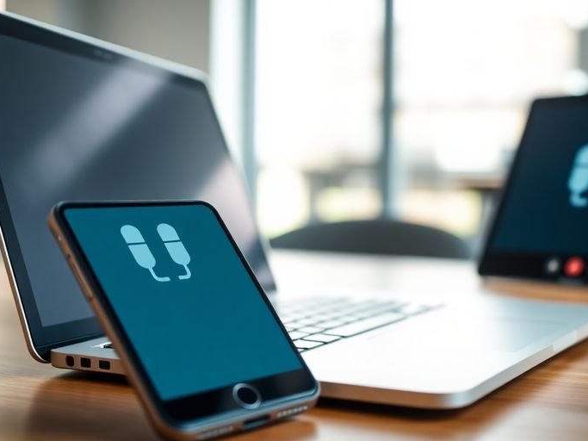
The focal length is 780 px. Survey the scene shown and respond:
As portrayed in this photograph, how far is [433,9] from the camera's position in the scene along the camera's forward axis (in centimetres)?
443

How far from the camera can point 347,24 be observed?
4.66 m

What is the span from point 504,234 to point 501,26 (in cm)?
350

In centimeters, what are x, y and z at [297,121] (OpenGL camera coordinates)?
(2, 62, -488)

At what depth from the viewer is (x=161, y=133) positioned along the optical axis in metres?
0.74

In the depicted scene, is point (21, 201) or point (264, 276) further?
point (264, 276)

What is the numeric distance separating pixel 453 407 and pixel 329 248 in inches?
53.4

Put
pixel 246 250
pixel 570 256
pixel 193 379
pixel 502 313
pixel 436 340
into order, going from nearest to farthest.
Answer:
pixel 193 379
pixel 436 340
pixel 502 313
pixel 246 250
pixel 570 256

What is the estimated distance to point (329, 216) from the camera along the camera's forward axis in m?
4.75

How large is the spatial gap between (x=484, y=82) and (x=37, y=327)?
4060 mm

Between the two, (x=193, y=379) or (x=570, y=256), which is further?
(x=570, y=256)

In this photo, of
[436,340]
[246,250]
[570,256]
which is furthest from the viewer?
[570,256]

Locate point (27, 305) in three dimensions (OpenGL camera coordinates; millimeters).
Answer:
(-168, -53, -506)

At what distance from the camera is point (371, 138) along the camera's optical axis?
184 inches

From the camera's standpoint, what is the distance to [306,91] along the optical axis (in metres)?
4.82

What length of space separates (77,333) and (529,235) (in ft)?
2.26

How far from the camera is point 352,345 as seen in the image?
1.66 ft

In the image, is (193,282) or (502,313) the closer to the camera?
(193,282)

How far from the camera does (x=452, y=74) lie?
439 cm

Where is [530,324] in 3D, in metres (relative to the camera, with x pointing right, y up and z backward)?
(0.19, -0.08, -0.61)

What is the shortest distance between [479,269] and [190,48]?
4.07 metres

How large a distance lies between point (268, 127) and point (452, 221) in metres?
1.33

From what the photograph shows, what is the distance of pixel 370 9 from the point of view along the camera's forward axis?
15.0 feet
